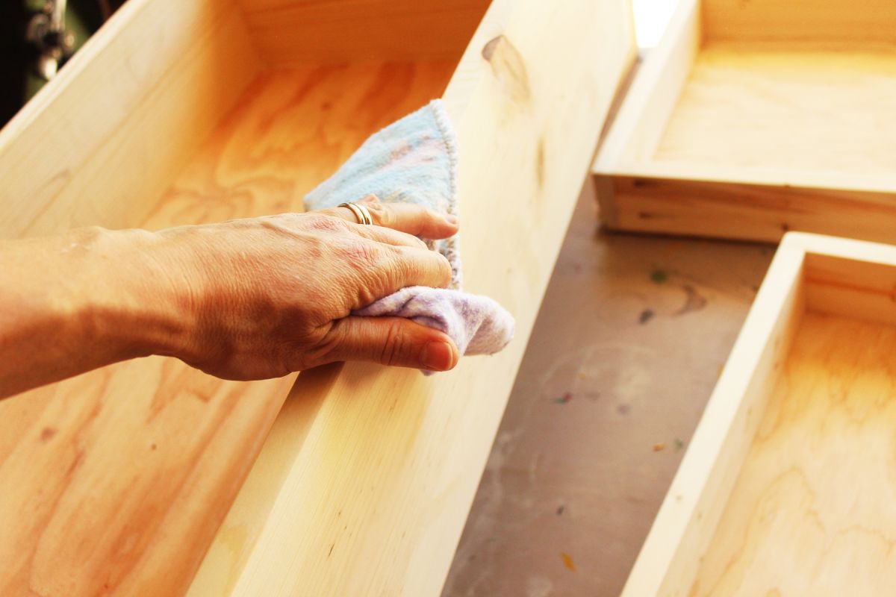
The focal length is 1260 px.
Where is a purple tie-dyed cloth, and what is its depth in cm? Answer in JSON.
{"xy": [431, 185], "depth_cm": 62.1}
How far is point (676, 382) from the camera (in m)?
0.84
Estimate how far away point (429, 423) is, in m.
0.62
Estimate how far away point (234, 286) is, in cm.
52.1
